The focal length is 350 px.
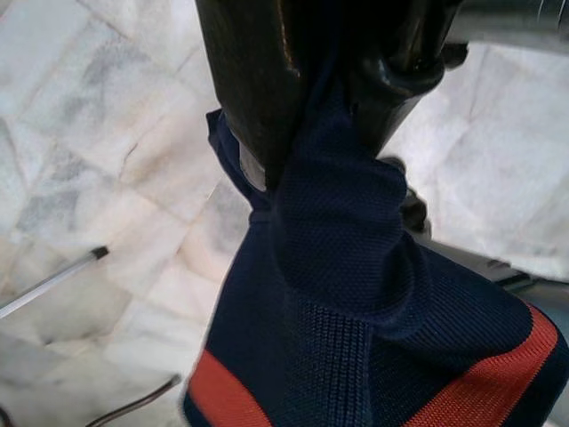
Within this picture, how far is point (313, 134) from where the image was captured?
0.197 ft

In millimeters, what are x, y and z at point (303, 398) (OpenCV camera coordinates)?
(4, 38, 74)

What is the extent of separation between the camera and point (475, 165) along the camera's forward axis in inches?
30.74

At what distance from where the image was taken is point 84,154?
0.78 m

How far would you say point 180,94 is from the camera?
2.423 ft

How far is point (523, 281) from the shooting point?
0.28m

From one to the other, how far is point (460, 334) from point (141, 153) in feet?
2.64

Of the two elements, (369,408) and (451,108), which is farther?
(451,108)

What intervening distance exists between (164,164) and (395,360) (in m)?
0.79

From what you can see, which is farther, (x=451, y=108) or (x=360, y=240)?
(x=451, y=108)

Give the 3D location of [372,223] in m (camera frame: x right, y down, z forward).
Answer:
(0.016, 0.001, 0.063)

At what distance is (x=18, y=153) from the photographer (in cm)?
77.5

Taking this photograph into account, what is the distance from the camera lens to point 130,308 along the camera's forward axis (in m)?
0.95

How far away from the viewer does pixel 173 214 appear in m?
0.84

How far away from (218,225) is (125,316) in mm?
378

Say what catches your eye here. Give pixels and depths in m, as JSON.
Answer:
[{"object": "limp shirt", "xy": [356, 294], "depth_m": 0.065}]

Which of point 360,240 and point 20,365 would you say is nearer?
point 360,240
